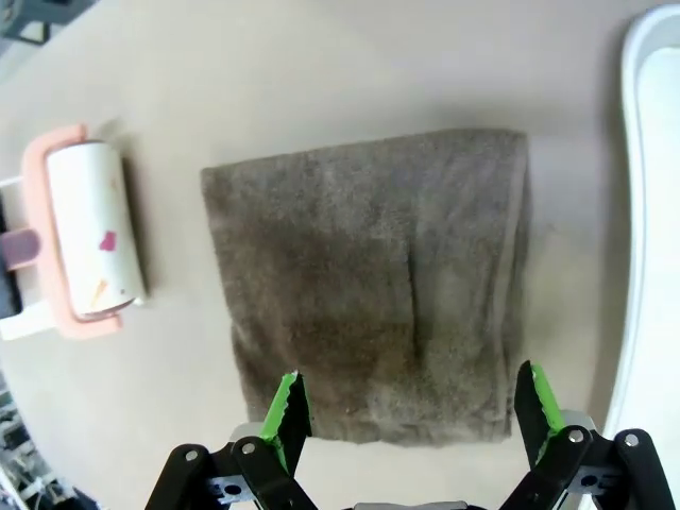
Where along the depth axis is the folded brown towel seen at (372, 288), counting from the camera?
18.3 centimeters
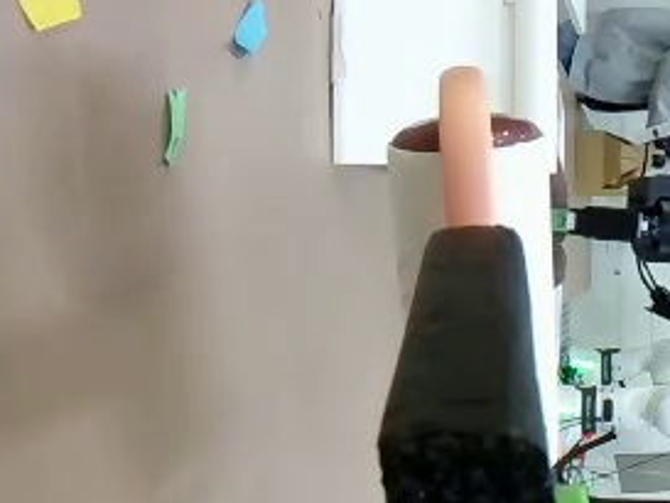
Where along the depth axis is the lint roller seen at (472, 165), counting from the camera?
15.5 centimeters
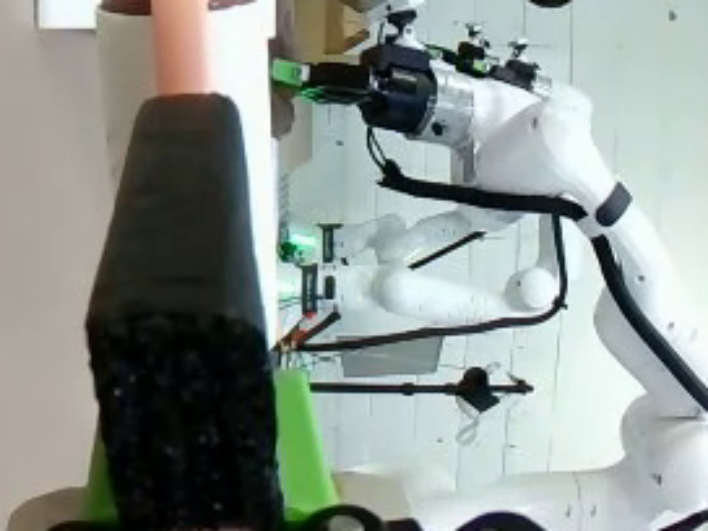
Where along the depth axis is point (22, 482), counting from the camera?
36.1 centimeters
